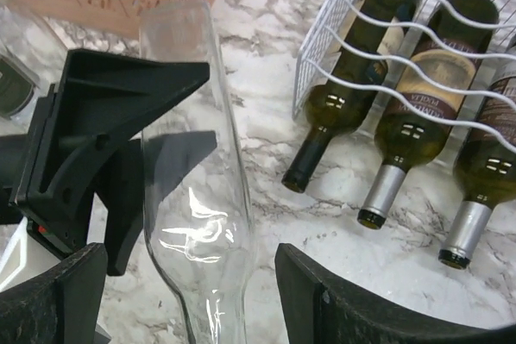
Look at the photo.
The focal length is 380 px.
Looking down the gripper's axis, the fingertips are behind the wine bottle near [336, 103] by 27 centimeters.
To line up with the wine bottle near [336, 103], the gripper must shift right.
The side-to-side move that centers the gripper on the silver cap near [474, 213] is 28 centimeters right.
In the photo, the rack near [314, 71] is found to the right of the gripper.
